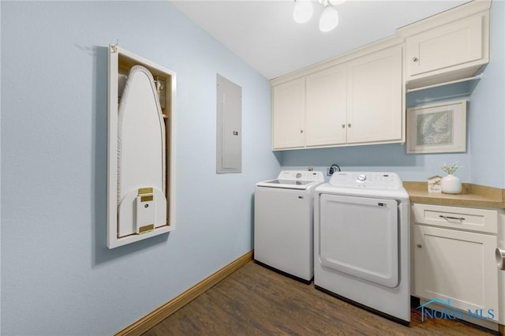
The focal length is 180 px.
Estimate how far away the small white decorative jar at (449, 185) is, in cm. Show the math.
Edge pixels: (440, 184), (461, 184)
Physical span ≈ 17.9 cm
Apparent span = 461 - 440 = 21 px
Distance from the camera = focal length × physical span / apparent span = 180 × 17.9 / 21 = 153.4 cm
